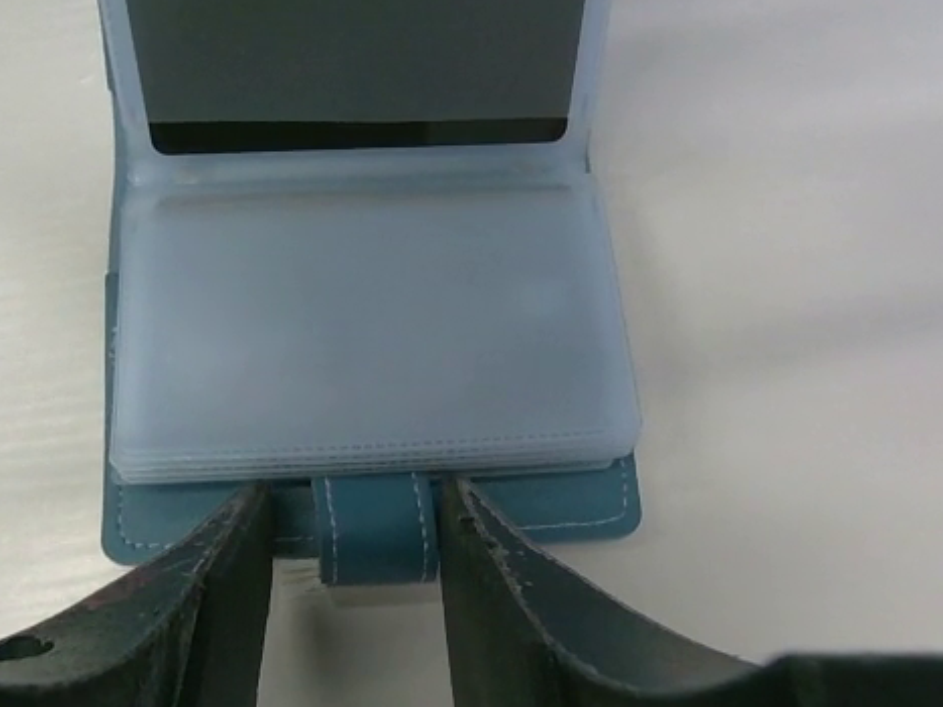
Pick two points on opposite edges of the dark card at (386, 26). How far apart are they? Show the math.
Actual size: about 8.5 cm
Edges: (132, 26), (580, 26)
Apparent size = 580 - 132 = 448 px
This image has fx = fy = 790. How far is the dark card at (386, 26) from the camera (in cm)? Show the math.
Depth = focal length * actual size / apparent size = 790 * 8.5 / 448 = 15.0 cm
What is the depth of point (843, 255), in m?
0.18
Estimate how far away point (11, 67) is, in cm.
17.8
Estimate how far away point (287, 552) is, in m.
0.15
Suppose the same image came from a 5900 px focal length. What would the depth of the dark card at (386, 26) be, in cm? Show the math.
Depth = focal length * actual size / apparent size = 5900 * 8.5 / 448 = 111.9 cm
